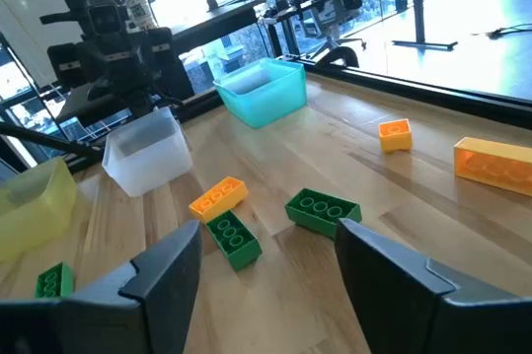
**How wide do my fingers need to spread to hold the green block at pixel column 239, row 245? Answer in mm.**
31 mm

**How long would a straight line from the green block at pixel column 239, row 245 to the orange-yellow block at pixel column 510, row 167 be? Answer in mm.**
233 mm

